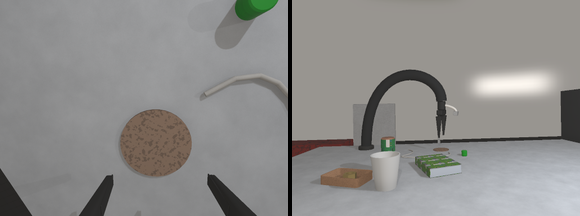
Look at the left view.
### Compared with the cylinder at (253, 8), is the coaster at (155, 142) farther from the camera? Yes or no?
Yes

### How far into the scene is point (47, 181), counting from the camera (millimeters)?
230 millimeters

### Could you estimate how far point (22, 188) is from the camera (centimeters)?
23.5 centimeters

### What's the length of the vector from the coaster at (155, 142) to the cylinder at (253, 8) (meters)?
0.170 meters

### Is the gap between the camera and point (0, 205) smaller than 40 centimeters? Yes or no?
No

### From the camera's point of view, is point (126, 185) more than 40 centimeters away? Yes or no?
No

